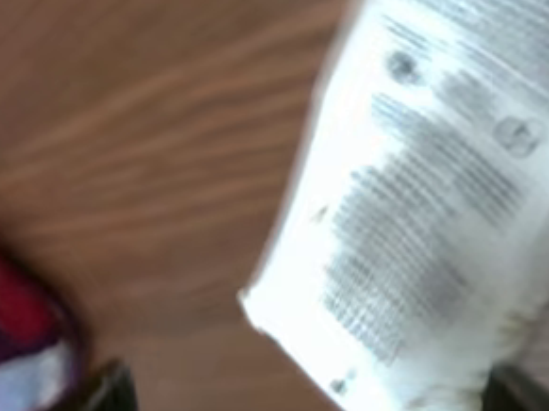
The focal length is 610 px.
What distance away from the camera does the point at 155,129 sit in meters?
0.199

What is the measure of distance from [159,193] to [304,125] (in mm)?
68

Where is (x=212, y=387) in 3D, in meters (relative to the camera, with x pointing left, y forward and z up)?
(0.024, 0.242, -0.070)

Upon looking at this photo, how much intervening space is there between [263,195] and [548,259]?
8.3 centimetres

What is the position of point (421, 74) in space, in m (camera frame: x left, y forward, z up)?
(-0.032, 0.132, 0.029)

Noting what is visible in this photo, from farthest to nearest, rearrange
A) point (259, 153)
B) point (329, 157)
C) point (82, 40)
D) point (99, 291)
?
point (99, 291), point (82, 40), point (259, 153), point (329, 157)

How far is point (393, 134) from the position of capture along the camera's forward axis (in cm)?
14.0

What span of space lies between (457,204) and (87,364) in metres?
0.209

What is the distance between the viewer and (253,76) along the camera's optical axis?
6.65 inches

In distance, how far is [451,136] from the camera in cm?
13.3

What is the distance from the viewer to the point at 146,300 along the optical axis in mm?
242

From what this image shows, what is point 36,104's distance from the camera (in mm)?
229

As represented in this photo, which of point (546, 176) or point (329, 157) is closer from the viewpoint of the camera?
point (546, 176)

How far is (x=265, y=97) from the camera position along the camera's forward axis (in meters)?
0.170

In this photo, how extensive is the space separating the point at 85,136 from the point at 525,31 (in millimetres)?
157

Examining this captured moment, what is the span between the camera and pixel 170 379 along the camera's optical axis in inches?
10.06

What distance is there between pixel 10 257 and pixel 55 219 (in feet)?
0.160

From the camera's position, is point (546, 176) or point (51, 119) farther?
point (51, 119)

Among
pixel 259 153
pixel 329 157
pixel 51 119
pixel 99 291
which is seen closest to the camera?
pixel 329 157

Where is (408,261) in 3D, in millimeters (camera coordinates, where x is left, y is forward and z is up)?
(-33, 148, -13)

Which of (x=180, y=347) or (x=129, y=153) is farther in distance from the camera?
(x=180, y=347)

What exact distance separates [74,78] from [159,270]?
75 mm

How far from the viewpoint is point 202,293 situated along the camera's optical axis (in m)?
0.221
